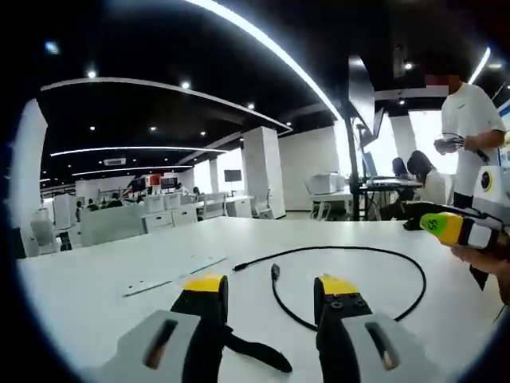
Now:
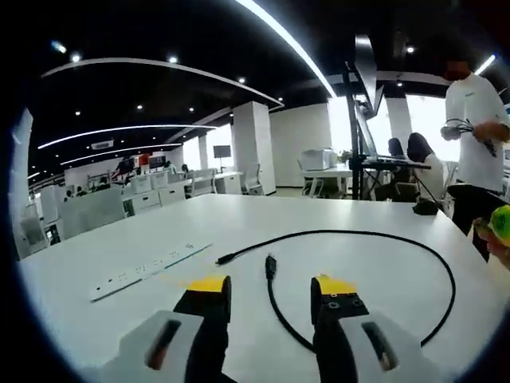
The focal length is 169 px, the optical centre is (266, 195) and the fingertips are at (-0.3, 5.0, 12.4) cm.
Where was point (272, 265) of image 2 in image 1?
[276, 270]
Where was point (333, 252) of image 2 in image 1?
[332, 264]
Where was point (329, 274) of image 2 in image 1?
[331, 274]
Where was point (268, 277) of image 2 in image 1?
[272, 279]
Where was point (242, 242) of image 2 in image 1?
[253, 256]
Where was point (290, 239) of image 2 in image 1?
[294, 253]
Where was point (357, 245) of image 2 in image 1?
[354, 259]
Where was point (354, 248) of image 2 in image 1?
[351, 261]
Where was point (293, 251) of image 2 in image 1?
[297, 263]
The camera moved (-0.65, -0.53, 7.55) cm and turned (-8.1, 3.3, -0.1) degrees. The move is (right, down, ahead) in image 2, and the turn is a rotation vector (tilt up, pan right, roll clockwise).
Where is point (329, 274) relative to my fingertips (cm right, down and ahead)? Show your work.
Same point in image 1: (331, 274)
Lens distortion: too large to triangulate
Estimated depth ≈ 21.3 cm
Right of the camera ≈ 9.1 cm
Down from the camera ≈ 11.3 cm
From the fingertips = (right, down, depth) − fingertips = (9.1, 11.3, 21.3) − (-0.3, 5.0, 12.4) = (9.4, 6.3, 8.9) cm
Between the fingers? no
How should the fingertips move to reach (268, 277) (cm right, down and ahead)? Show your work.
Same point in image 1: (272, 279)
Lens distortion: too large to triangulate
Estimated depth ≈ 21.5 cm
Right of the camera ≈ 0.2 cm
Down from the camera ≈ 11.3 cm
From the fingertips = (right, down, depth) − fingertips = (0.2, 11.3, 21.5) − (-0.3, 5.0, 12.4) = (0.5, 6.3, 9.1) cm
Between the fingers? no
